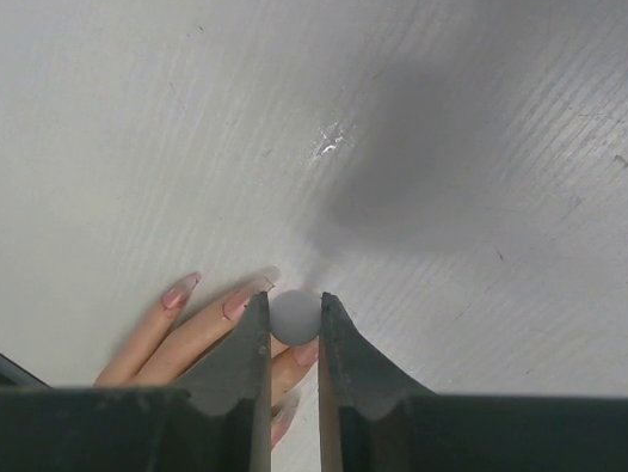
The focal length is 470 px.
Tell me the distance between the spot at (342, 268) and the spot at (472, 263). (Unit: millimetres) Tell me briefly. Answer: Approximately 45 mm.
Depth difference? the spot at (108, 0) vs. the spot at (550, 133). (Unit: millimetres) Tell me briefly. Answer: 21 mm behind.
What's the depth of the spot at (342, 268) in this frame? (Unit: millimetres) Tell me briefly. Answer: 172 mm, roughly.
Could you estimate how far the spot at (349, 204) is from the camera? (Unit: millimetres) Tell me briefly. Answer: Roughly 160 mm.
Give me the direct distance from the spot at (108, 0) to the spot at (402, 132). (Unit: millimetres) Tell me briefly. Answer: approx 106 mm
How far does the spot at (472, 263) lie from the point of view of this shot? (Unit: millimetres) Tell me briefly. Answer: Its depth is about 156 mm.
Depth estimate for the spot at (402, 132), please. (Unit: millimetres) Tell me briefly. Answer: Looks like 144 mm.
